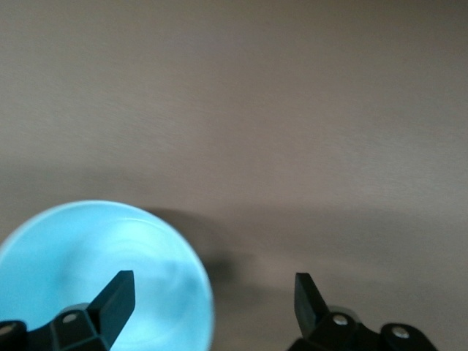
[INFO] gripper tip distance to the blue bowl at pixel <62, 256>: 100 mm.
